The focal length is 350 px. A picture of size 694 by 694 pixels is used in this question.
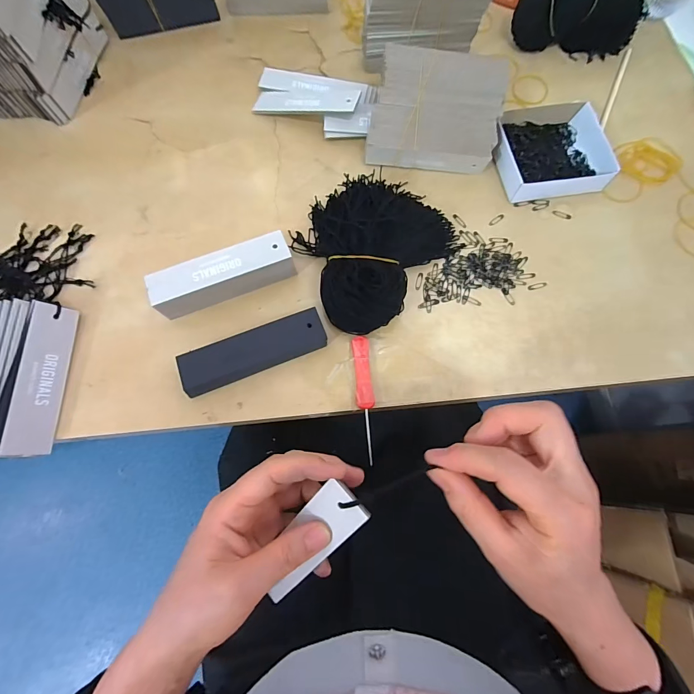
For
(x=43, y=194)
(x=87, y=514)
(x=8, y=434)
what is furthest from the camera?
(x=87, y=514)

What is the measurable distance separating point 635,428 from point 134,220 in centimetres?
116.1

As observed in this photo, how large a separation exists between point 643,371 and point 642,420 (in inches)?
29.38

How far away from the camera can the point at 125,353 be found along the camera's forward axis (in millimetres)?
321

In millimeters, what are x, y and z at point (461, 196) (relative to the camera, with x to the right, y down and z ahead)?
(124, -162, 375)

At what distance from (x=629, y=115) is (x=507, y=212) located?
0.749ft

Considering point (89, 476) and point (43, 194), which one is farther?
point (89, 476)

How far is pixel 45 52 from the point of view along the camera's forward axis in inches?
13.71

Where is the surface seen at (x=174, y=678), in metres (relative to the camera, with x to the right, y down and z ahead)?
(-0.104, 0.201, 0.210)

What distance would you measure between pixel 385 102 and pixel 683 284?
1.143ft

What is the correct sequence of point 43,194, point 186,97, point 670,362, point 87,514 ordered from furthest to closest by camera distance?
point 87,514
point 186,97
point 43,194
point 670,362

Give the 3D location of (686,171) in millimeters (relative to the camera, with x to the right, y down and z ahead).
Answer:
(381, -197, 390)

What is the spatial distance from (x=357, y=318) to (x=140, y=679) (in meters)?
0.268

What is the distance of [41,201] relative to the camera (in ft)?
1.196

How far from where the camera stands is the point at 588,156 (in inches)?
15.08

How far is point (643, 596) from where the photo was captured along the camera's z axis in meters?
0.595

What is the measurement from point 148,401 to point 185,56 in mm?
432

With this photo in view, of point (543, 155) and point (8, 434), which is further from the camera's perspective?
point (543, 155)

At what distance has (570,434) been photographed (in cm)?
19.6

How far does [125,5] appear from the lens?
417 millimetres

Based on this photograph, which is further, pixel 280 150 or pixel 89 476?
pixel 89 476

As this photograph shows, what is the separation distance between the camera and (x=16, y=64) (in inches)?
13.21

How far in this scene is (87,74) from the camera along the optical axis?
408mm
